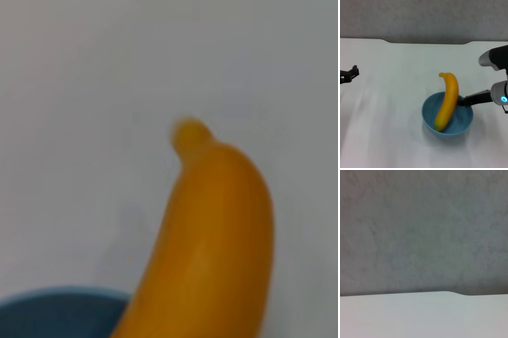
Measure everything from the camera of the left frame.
Taking the surface at <134, 214> as the closer one, how much farther is the surface at <1, 72>? Tell me briefly. -> The range offset of the surface at <1, 72> beyond the surface at <134, 214> is 6.9 cm.
Depth to the surface at <120, 125>, please. Tell me briefly. -> The surface at <120, 125> appears at a camera distance of 33.1 cm.
Check: the surface at <139, 239> nearer than 13 cm to camera? -> no
the surface at <311, 334> further than 59 cm from cam -> no
